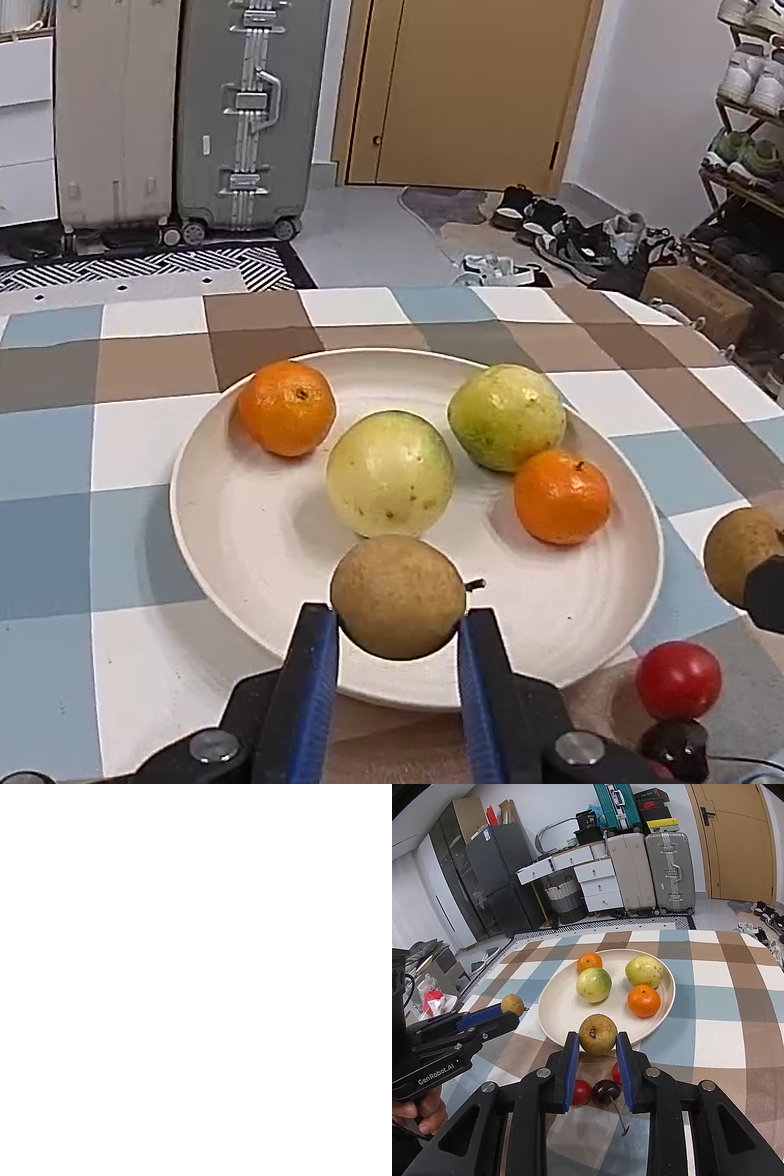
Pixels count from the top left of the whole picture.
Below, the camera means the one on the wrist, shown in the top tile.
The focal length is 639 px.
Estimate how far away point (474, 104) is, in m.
2.533
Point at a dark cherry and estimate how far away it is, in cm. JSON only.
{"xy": [674, 745], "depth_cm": 22.9}
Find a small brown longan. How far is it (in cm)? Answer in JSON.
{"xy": [398, 596], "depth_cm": 12.4}
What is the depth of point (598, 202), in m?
2.803
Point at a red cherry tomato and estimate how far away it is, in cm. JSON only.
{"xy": [677, 679], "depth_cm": 25.0}
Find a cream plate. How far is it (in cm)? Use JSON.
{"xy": [250, 536], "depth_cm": 31.3}
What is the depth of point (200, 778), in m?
0.069
